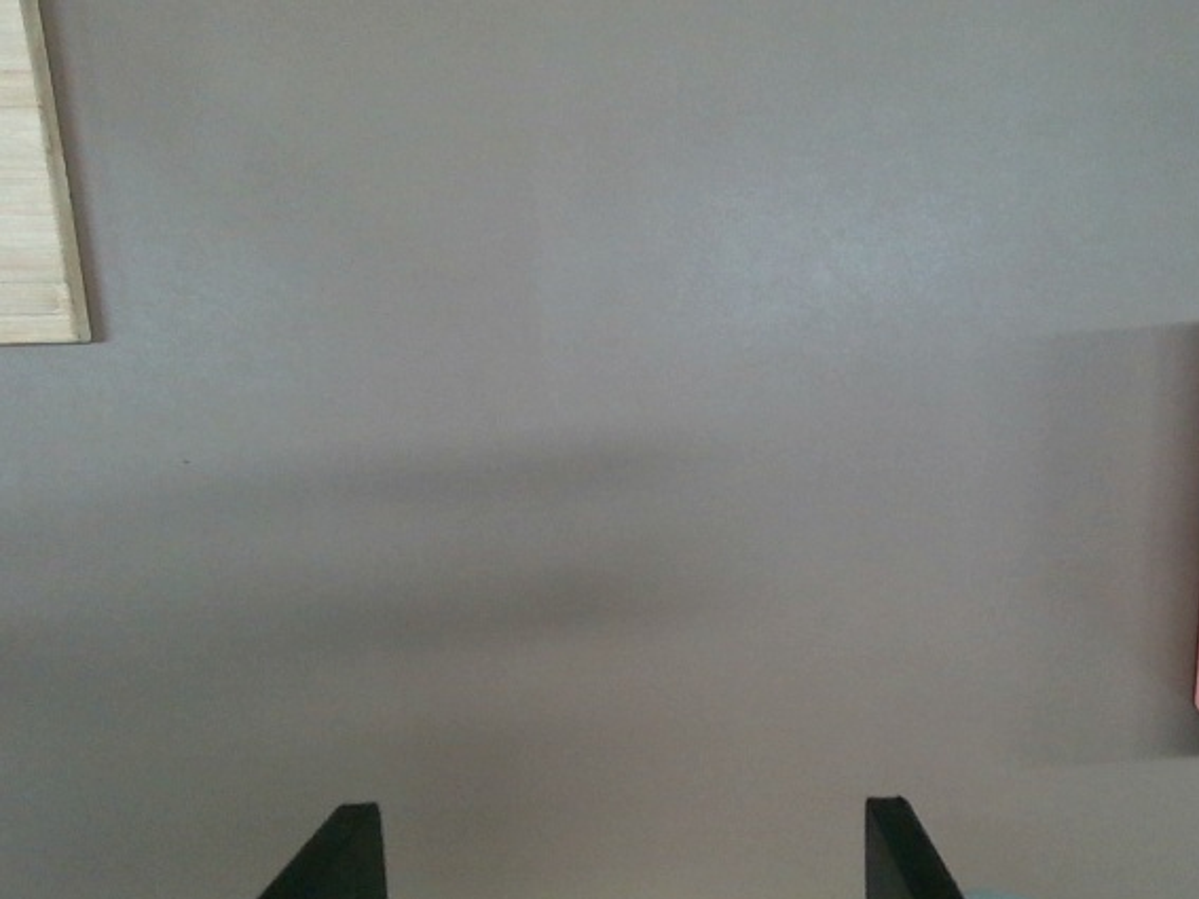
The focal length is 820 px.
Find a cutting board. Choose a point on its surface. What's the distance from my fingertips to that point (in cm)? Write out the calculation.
Where the fingertips would meet: pixel (627, 809), depth ≈ 16.4 cm
Cutting board: pixel (41, 172), depth ≈ 54.9 cm
Ahead = object depth - fingertip depth = 54.9 - 16.4 = 38.5 cm
Right of the fingertips ≈ -42.3 cm
Down from the fingertips ≈ -28.9 cm
Straight-line distance = √(ahead² + right² + down²) = √(38.5² + (-42.3)² + (-28.9)²) = 64.1 cm
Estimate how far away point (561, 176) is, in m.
0.558
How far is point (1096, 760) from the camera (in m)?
0.637
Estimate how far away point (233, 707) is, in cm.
64.1
